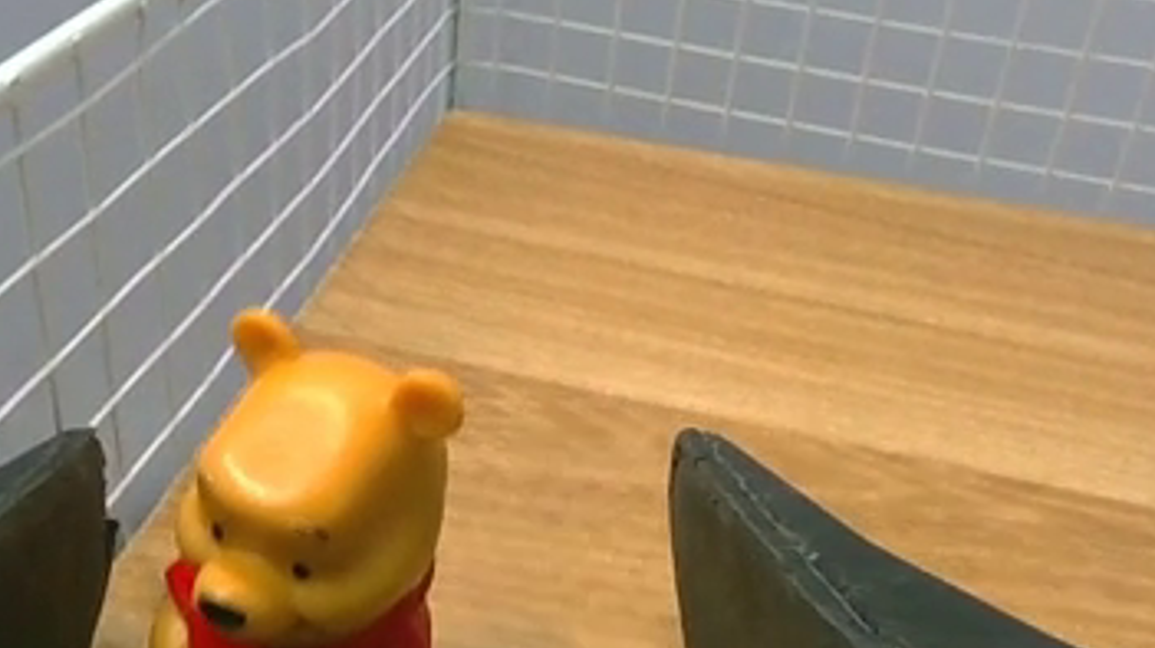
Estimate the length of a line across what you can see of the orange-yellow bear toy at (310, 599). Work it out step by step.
Real size ≈ 2.6 cm
Edge pixels: (173, 567), (430, 627)
Size in the image = sqrt((430 - 173)^2 + (627 - 567)^2) = 264 px
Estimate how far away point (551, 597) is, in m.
0.163
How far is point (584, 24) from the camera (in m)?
0.618
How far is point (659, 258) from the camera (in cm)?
23.8
